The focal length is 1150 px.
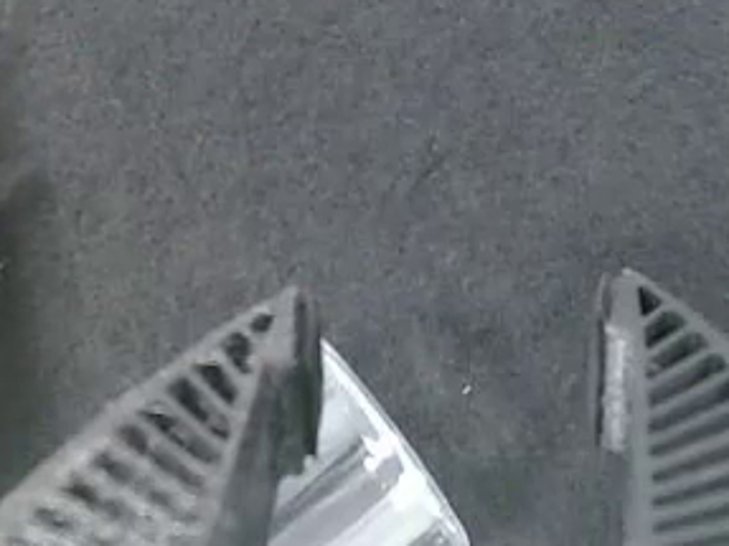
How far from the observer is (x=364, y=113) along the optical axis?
227mm

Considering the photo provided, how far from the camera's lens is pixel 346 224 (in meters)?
0.219

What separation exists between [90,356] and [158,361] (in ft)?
0.043

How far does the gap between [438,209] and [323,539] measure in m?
0.063

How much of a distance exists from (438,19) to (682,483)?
15.1 centimetres

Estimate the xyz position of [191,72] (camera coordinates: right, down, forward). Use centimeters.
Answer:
(-3.6, -4.1, 23.7)

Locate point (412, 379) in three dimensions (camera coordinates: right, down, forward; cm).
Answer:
(0.9, 1.9, 20.7)

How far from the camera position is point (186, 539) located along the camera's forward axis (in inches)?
3.83

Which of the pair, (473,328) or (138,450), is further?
(473,328)

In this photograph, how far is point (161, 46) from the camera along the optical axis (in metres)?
0.240

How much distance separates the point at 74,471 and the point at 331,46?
14.7 centimetres

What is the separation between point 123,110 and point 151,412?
5.34 inches

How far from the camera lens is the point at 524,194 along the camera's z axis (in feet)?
0.708

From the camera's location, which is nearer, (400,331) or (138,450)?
(138,450)

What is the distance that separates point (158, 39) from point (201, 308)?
0.202ft

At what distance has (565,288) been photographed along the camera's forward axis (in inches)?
8.18

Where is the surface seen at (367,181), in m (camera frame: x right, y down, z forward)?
(0.000, -0.018, 0.222)

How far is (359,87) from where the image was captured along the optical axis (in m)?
0.230

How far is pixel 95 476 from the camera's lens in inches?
4.03

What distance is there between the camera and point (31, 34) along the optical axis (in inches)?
9.74

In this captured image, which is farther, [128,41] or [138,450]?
[128,41]
